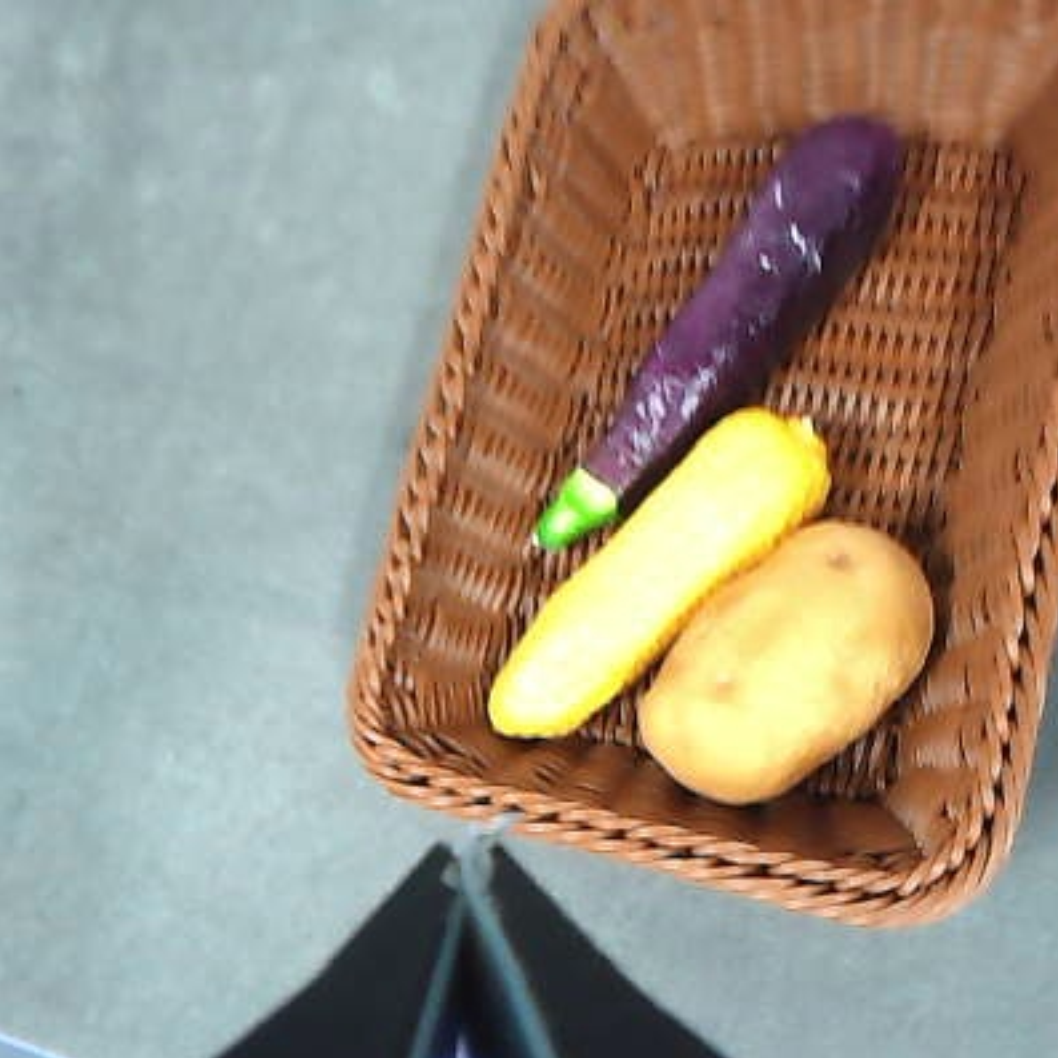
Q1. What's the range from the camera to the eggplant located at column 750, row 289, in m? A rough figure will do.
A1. 0.38 m

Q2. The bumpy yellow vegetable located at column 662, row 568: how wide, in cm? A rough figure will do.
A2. 3 cm

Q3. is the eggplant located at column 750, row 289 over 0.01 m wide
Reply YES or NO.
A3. YES

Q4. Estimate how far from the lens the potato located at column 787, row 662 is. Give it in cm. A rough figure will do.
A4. 33 cm

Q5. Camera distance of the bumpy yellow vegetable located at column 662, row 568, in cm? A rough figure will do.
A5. 36 cm

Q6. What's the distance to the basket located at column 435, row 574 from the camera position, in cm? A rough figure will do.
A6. 38 cm

